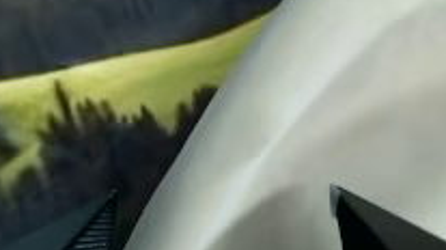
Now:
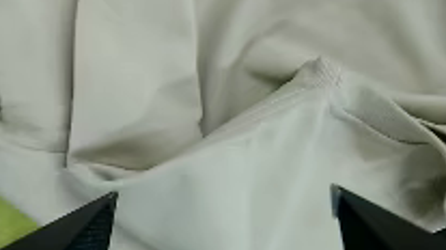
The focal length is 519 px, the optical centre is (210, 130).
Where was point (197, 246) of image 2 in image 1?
out of view
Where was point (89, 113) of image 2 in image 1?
out of view
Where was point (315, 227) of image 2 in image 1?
out of view
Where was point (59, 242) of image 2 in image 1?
on the gripper
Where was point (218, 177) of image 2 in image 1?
out of view
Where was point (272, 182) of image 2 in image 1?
out of view
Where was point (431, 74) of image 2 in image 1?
out of view
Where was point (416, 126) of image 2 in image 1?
out of view
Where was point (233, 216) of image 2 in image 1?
out of view
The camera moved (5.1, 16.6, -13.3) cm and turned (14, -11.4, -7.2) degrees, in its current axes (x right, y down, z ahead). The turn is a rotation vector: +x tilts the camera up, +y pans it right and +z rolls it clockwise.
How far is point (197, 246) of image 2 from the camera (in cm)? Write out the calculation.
In image 1: out of view, so can't triangulate
Estimated depth ~ 28.8 cm
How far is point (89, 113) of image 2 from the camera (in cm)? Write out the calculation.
In image 1: out of view, so can't triangulate
Estimated depth ~ 28.8 cm
